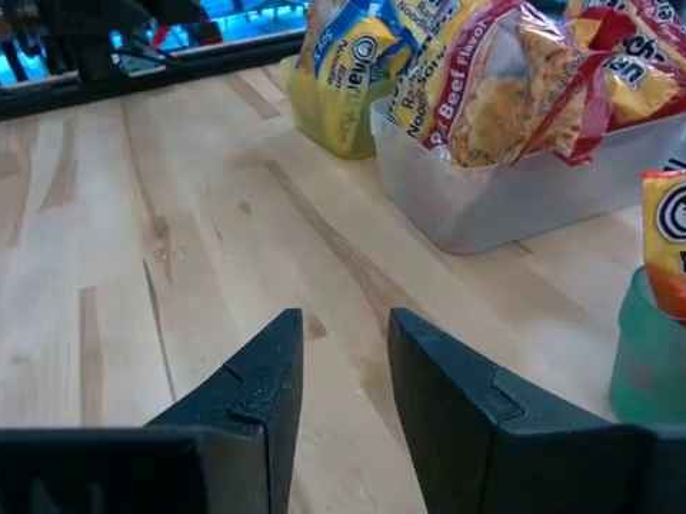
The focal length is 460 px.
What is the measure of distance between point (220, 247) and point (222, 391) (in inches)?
10.55

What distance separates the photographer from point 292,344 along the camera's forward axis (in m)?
0.086

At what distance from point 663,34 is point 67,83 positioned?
64.1cm

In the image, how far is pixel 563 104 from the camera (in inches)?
9.11

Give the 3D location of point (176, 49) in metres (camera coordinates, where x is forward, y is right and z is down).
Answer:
(0.645, -0.237, -0.295)

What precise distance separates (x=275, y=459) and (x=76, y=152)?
0.505 meters

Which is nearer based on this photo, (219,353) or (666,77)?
(219,353)

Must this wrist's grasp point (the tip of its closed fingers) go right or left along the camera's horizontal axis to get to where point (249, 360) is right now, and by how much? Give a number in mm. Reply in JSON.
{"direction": "left", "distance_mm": 19}

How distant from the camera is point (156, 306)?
27.9 cm

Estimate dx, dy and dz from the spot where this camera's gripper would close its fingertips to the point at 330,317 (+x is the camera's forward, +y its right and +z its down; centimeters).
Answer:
(15.7, -1.0, 1.6)

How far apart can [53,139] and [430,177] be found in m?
0.446

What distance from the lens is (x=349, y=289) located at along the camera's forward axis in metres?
0.285

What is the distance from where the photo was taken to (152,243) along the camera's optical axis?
0.331 metres

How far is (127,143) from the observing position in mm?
481

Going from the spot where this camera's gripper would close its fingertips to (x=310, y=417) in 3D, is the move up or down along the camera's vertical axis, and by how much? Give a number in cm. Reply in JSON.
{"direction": "down", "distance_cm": 5.6}

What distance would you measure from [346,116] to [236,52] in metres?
0.346

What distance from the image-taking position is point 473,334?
252mm

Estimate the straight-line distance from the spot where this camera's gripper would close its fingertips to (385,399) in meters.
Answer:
0.124

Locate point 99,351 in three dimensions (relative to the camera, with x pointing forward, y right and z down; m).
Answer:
(0.251, -0.136, 0.053)

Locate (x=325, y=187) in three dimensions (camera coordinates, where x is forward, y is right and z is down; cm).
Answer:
(38.4, -1.5, -5.7)

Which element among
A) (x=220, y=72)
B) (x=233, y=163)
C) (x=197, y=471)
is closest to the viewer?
(x=197, y=471)

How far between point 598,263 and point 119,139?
46.2cm

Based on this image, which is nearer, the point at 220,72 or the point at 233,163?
the point at 233,163

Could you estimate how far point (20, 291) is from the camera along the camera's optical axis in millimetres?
294

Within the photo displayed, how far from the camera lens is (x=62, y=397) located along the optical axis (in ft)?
0.746

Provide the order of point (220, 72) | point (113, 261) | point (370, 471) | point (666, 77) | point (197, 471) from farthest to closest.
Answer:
point (220, 72) > point (113, 261) > point (666, 77) > point (370, 471) > point (197, 471)

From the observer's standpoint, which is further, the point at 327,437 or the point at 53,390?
the point at 53,390
